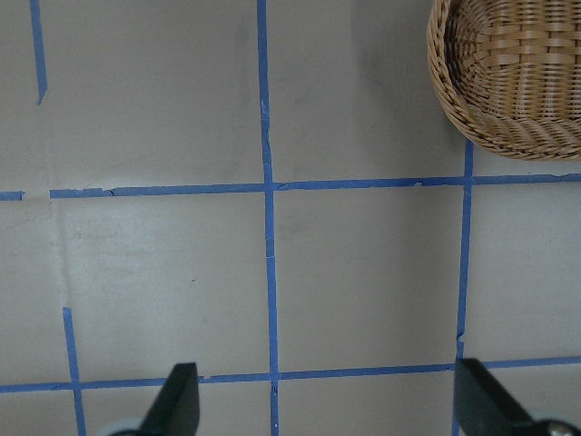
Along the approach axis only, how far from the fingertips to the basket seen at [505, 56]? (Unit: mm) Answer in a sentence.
Ignoring sideways offset, the basket is ahead of the fingertips along the tool axis by 328 millimetres.
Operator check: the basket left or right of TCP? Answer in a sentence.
From the hand's current position, the basket is to the right.
